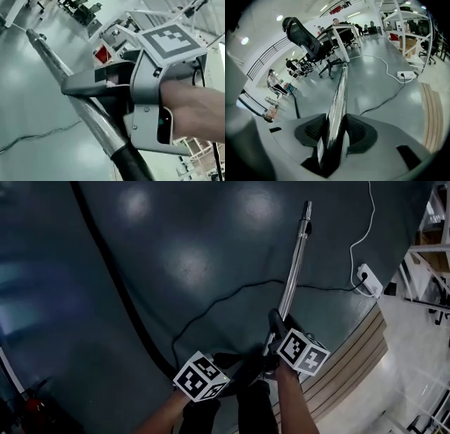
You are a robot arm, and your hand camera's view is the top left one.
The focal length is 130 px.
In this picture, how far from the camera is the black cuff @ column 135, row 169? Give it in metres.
It's about 0.132 m away.
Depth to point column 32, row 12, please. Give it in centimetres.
Its depth is about 171.6 cm.
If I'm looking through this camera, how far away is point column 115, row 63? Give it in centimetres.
Approximately 16.8 cm.
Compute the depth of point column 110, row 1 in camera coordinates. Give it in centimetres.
That's 559.3 cm.
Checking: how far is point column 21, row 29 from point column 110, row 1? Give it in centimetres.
Roughly 564.3 cm in a straight line.
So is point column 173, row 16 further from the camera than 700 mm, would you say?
Yes
